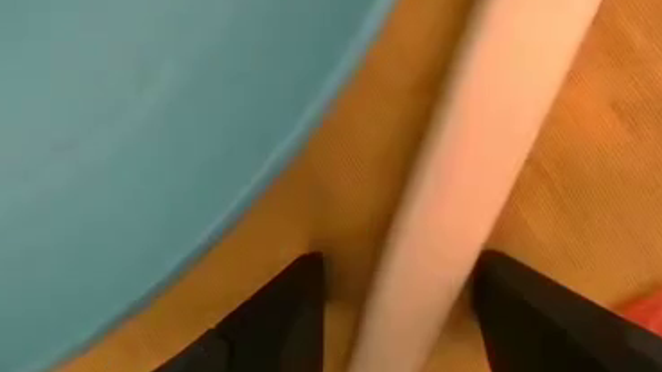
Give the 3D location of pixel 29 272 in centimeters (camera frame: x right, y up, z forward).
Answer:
(-5.2, -1.5, 10.0)

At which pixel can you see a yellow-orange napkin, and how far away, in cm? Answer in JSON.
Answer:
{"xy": [661, 110], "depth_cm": 9.6}

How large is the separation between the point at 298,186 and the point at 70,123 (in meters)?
0.043

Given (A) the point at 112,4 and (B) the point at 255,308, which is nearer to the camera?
(B) the point at 255,308

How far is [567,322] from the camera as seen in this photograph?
0.246 ft

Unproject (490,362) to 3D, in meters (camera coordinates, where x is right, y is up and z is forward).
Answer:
(0.027, -0.030, 0.099)

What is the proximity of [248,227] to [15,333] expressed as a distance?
0.042m

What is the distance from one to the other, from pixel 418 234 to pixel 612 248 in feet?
0.116

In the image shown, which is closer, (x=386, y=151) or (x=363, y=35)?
(x=363, y=35)

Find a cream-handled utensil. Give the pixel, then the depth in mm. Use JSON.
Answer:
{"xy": [499, 110], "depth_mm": 89}

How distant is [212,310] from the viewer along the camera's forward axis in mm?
110

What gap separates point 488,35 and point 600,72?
2.5cm

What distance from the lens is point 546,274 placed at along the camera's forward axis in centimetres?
10.2

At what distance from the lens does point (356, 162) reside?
10.5cm

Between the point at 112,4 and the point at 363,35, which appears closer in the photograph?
the point at 363,35

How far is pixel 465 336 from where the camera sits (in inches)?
4.08

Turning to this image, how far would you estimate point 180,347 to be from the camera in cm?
11.1

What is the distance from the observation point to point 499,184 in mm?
91

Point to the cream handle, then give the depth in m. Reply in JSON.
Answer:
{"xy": [418, 326], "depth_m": 0.097}

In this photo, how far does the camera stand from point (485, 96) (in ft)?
0.289
